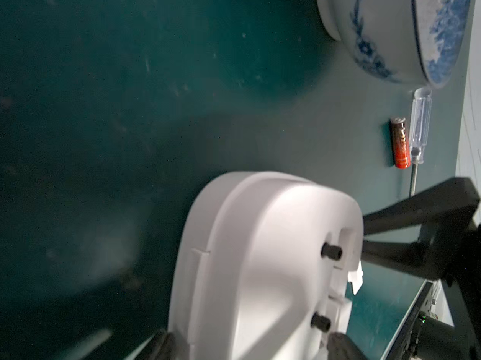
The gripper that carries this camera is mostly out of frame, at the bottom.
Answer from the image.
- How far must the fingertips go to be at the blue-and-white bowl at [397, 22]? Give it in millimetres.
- 129 mm.
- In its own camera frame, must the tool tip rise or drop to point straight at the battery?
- Up.
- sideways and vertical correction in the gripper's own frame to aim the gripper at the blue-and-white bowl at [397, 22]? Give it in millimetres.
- Right: 56 mm, up: 102 mm.
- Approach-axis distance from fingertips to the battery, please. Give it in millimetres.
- 177 mm.
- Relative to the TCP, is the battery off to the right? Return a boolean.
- True
